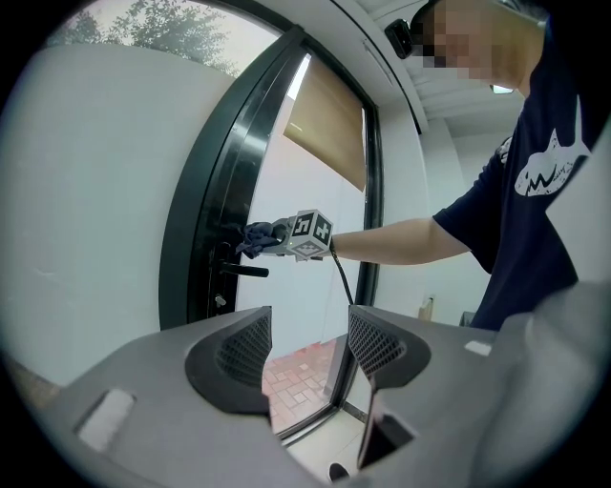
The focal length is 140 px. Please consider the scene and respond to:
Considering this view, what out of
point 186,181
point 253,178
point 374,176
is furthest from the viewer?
point 374,176

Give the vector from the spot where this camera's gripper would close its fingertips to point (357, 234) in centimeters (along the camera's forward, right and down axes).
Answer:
(20.9, 10.5, -6.8)

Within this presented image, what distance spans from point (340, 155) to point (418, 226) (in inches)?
22.97

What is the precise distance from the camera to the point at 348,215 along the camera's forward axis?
73.5 centimetres

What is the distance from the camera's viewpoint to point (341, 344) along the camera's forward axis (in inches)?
30.00

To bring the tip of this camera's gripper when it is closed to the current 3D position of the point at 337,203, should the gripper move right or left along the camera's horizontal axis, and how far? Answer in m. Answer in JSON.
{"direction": "right", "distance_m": 0.134}

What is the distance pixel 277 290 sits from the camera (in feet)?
1.53

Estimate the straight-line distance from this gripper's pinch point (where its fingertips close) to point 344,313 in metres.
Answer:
0.71

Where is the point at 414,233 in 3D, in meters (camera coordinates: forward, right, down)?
(0.260, 0.223, -0.018)

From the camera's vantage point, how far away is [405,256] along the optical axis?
277 millimetres

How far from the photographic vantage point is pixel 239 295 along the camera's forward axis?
38.0 cm

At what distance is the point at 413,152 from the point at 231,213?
1.20 m

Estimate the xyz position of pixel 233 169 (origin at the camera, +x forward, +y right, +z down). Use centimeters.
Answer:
(32.0, -19.0, -18.5)

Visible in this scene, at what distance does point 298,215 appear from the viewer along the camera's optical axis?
314 mm

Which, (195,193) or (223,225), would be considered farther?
(223,225)

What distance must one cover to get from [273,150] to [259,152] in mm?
73

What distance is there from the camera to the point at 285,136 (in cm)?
46.4

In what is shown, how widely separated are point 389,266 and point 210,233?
2.976 ft

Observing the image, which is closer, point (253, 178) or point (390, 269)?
point (253, 178)

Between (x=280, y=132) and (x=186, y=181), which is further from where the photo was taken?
(x=280, y=132)

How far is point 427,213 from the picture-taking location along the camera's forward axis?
2.356ft

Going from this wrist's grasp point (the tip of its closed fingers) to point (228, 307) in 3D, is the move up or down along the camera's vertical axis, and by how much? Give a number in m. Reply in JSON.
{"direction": "down", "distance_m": 0.126}

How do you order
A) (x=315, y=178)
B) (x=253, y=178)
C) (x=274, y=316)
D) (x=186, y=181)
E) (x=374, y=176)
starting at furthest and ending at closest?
(x=374, y=176) > (x=315, y=178) > (x=274, y=316) > (x=253, y=178) > (x=186, y=181)

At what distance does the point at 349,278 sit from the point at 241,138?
2.492 ft

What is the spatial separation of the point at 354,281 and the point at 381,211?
503mm

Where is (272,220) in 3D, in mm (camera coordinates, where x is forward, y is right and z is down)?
(454, -114, -68)

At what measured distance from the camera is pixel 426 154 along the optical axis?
1.16 meters
